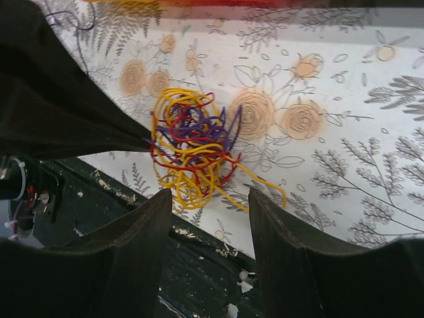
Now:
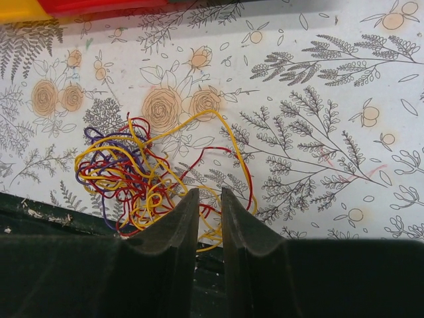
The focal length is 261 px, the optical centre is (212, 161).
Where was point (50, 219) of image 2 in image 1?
[117, 194]
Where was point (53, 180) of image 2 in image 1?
[126, 160]
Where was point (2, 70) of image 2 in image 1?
[99, 44]
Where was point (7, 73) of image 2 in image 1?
[103, 47]
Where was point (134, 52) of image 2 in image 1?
[231, 46]
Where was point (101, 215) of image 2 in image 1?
hidden
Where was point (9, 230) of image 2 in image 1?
[81, 194]
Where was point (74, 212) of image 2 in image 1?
[140, 195]
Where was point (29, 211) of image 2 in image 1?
[100, 181]
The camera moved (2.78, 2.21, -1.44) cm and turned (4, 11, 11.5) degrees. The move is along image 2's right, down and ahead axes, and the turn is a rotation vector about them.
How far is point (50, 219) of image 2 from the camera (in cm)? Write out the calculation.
In image 1: (117, 194)
Lens distortion: small
Corrected for the turn = (117, 194) rotated by (-4, -11, -11.5) degrees = (65, 242)
Parallax in y = 242 - 219 = 23 px
Pixels from centre = 242 - 161 = 81 px
Depth = (focal length * move down - pixels from centre * move ahead) / parallax = (261 * 2.21 - 81 * (-1.44)) / 23 = (576.81 - (-116.64)) / 23 = 693.45 / 23 = 30.2 cm
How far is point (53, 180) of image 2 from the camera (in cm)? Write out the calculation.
In image 1: (126, 160)
Lens distortion: small
Corrected for the turn = (126, 160) rotated by (-4, -11, -11.5) degrees = (69, 203)
Parallax in y = 203 - 180 = 23 px
Pixels from centre = 203 - 161 = 42 px
Depth = (focal length * move down - pixels from centre * move ahead) / parallax = (261 * 2.21 - 42 * (-1.44)) / 23 = (576.81 - (-60.48)) / 23 = 637.29 / 23 = 27.7 cm
